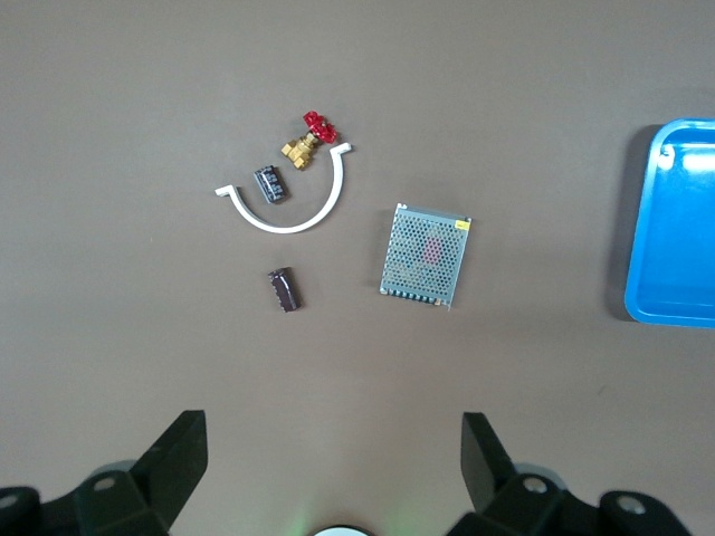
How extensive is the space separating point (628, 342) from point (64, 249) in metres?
0.85

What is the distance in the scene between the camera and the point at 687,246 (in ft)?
1.91

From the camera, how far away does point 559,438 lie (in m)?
0.65

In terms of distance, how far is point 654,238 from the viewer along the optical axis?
584 mm

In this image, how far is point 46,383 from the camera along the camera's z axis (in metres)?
0.71

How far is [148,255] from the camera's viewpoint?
656 mm

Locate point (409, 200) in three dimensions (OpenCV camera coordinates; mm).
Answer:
(68, -101, 607)

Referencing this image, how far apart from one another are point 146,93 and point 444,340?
557 millimetres

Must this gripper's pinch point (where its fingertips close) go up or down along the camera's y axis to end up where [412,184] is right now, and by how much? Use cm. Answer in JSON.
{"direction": "up", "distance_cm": 18.5}

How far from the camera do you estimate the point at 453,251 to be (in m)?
0.58

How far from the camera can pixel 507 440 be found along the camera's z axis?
65.6 cm

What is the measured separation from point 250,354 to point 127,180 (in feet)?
1.04

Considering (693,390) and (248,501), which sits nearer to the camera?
(693,390)

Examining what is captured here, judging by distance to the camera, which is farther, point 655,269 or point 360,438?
point 360,438

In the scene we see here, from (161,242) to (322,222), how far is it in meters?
0.25

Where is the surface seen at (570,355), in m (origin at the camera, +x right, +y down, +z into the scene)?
(0.304, 0.120, 0.625)

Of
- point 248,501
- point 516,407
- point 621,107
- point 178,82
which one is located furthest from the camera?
point 248,501

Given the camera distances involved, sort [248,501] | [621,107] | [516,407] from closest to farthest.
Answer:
[621,107] < [516,407] < [248,501]

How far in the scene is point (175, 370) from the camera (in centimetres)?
68.6

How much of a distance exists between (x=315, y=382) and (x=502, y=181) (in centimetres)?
40.2

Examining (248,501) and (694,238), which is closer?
(694,238)

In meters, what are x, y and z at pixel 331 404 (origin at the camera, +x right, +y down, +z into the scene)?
(-0.046, 0.205, 0.673)

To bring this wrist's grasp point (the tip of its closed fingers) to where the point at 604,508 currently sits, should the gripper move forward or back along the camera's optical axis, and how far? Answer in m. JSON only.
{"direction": "back", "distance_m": 0.068}

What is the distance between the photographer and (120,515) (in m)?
0.09

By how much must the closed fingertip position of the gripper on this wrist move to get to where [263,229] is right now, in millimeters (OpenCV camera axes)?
(-128, -123, 445)

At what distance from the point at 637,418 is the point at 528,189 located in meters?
0.38

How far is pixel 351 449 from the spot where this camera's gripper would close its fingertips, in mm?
562
